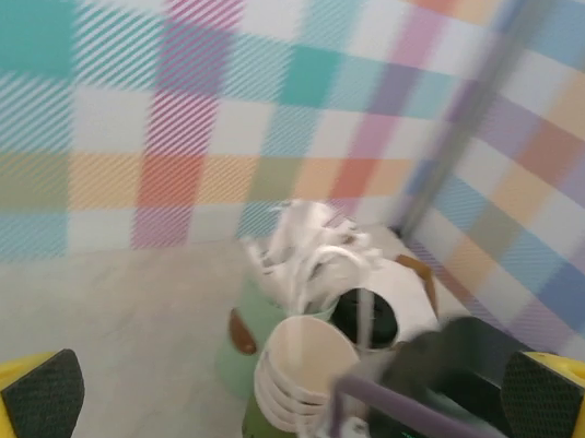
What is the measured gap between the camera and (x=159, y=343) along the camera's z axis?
535 mm

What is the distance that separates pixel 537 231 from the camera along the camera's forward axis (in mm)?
764

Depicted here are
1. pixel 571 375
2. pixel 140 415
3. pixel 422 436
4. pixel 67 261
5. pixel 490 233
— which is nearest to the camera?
pixel 571 375

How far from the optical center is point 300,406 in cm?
37.0

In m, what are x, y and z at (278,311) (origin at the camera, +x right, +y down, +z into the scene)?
(-0.014, 0.093, 0.430)

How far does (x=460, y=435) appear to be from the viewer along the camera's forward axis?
0.538 feet

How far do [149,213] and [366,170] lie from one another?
1.333 feet

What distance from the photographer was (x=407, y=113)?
0.768 metres

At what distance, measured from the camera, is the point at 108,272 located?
1.965ft

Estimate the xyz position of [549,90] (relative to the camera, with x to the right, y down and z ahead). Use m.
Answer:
(0.444, -0.223, 0.736)

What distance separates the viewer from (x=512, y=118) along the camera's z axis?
79.2 cm

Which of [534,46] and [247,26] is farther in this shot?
[534,46]

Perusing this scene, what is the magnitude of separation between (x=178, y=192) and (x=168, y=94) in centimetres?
15.5

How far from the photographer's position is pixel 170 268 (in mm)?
645

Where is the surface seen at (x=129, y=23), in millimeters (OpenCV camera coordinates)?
(-176, -212, 456)

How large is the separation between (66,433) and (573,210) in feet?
2.670

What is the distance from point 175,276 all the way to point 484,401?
1.734 ft

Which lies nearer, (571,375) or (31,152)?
(571,375)

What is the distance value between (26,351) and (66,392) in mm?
471

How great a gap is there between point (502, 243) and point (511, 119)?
232 millimetres

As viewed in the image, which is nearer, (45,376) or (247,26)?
(45,376)

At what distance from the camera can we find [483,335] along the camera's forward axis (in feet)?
0.620

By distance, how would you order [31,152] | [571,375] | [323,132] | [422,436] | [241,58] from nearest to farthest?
[571,375] → [422,436] → [31,152] → [241,58] → [323,132]
